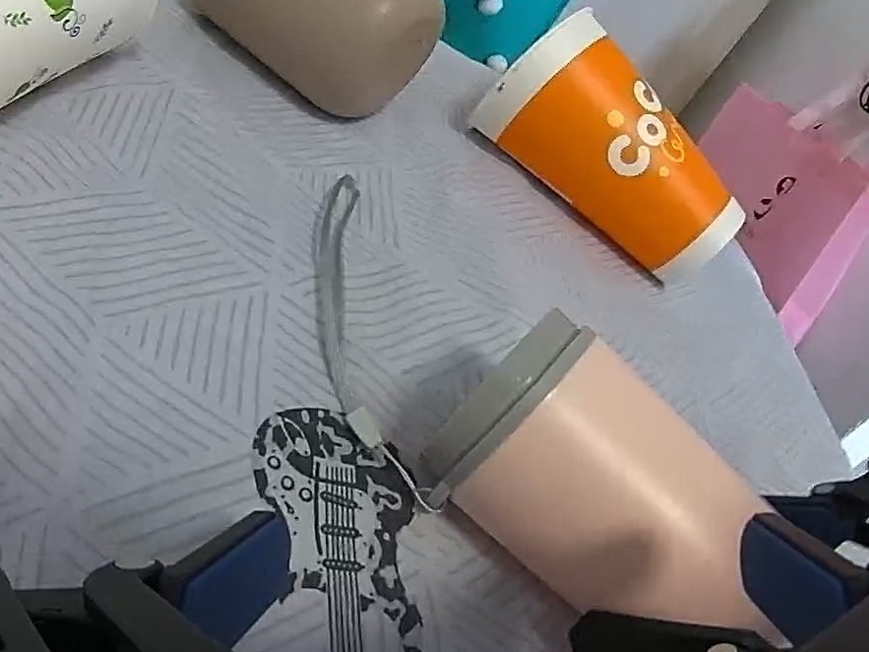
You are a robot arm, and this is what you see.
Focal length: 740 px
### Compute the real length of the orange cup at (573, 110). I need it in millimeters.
Around 137 millimeters long.

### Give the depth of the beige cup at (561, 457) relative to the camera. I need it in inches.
Maybe 7.1 inches.

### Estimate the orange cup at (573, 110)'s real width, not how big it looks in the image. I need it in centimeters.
It measures about 6.9 centimeters.

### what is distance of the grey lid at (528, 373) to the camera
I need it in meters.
The depth is 0.185 meters.

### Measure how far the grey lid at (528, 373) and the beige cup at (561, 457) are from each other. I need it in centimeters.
Just about 2.2 centimeters.

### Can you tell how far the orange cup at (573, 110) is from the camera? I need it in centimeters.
34.1 centimeters.

